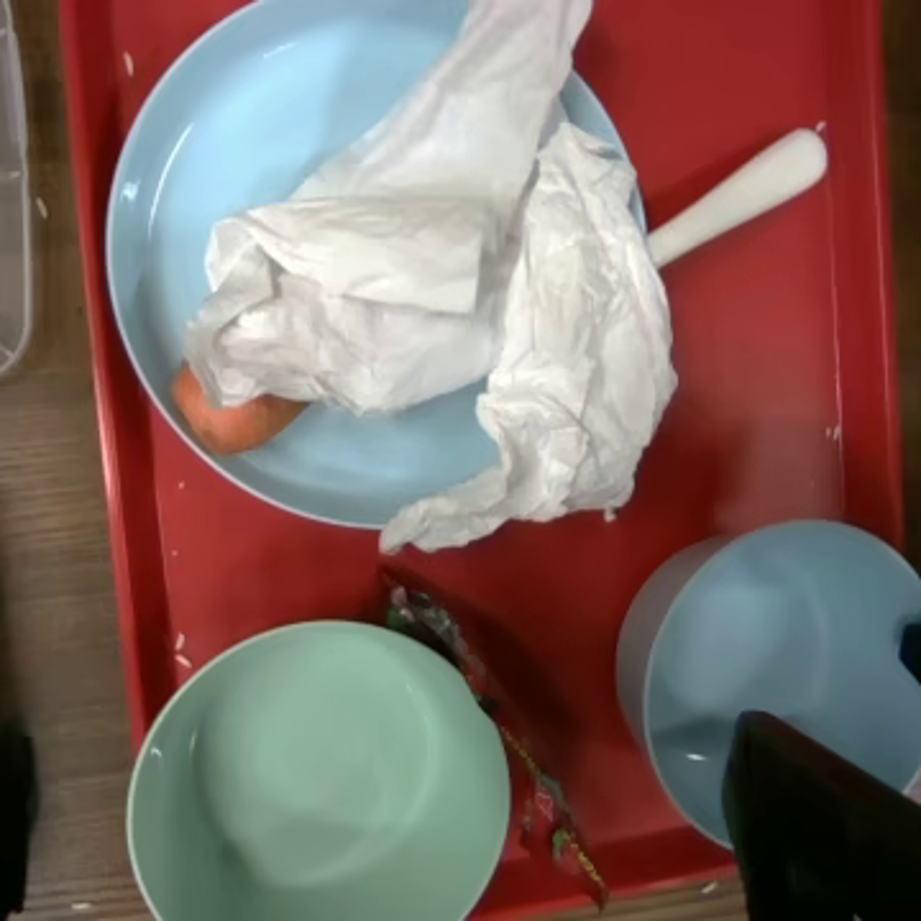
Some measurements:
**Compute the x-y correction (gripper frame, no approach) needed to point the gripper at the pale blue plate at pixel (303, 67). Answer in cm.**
left: 2.9 centimeters, up: 6.9 centimeters

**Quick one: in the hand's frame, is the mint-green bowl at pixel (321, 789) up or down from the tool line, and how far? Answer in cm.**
down: 16.7 centimeters

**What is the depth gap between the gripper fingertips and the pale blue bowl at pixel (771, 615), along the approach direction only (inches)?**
7.8 inches

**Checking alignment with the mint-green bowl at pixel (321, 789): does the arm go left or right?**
left

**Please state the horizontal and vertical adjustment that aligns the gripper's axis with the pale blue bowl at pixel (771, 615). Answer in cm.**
right: 15.3 centimeters, down: 12.7 centimeters

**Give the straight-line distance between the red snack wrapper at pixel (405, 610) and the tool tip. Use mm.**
197 millimeters

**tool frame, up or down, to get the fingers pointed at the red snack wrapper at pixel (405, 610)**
down

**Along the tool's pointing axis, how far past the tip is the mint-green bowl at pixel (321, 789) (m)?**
0.147 meters

